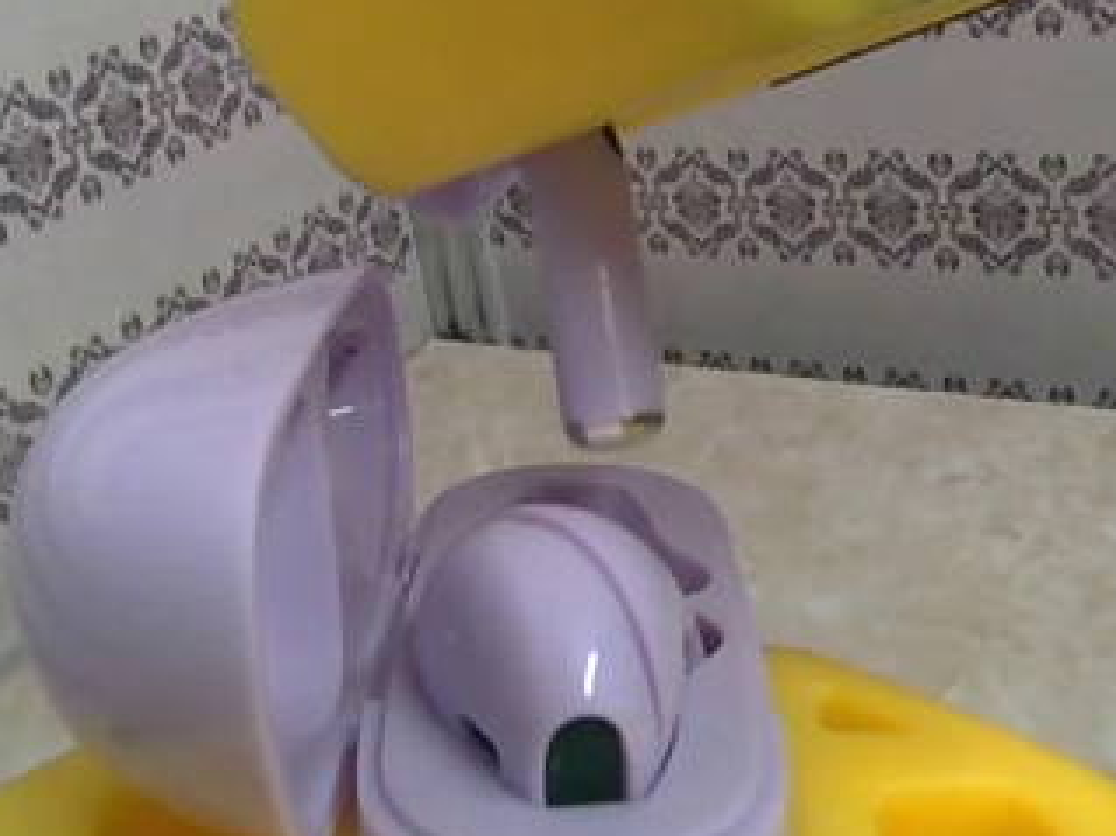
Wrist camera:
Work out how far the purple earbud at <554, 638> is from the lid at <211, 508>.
I get 1.6 cm.
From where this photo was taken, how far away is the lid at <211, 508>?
Approximately 5.7 cm.
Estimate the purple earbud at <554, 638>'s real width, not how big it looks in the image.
Approximately 1.4 cm.
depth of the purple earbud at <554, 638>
It's about 6.1 cm away.
